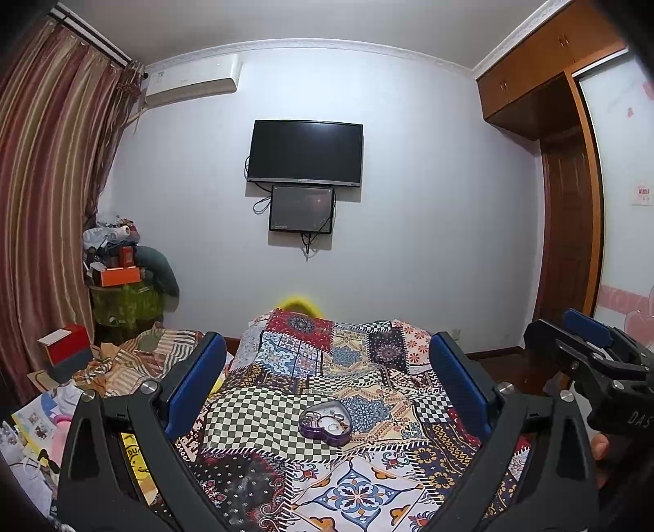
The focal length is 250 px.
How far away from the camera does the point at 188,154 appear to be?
59.65 inches

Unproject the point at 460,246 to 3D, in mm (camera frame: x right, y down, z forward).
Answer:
(971, -125, 1670)

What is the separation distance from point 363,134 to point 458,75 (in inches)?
46.49

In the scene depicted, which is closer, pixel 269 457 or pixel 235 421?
pixel 269 457

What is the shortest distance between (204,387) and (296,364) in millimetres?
671

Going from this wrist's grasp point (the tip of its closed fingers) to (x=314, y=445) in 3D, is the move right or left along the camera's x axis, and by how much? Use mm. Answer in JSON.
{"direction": "left", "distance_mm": 25}

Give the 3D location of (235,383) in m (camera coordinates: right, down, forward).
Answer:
(-0.244, 0.313, 0.577)

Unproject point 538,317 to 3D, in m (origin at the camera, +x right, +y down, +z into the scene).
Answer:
(1.831, 0.467, 1.574)

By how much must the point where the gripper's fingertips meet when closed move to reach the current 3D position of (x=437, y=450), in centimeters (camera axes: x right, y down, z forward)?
(19.1, 29.0, 18.8)

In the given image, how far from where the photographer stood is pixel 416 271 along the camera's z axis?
1.679 m

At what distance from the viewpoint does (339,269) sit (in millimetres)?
1659

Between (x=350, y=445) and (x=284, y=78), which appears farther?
(x=284, y=78)

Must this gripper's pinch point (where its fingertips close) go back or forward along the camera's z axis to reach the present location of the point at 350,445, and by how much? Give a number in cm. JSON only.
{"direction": "forward", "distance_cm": 23.0}

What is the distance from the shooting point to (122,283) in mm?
1147

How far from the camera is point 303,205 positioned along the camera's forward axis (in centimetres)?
152.5

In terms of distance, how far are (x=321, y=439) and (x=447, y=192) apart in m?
1.729

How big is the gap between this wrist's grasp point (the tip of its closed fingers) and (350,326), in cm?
89.5

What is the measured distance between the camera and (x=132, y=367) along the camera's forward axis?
2.257 feet

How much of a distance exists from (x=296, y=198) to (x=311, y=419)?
4.336 ft

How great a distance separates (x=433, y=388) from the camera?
1.936 feet

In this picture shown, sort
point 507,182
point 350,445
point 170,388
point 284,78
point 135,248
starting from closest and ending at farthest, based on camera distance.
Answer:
point 170,388 < point 350,445 < point 135,248 < point 284,78 < point 507,182

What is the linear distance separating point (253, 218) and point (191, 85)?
3.975ft

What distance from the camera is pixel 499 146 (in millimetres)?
1598

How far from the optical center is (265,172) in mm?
1493

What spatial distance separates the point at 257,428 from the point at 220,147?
67.78 inches

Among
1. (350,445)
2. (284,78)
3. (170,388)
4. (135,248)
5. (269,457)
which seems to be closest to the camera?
(170,388)
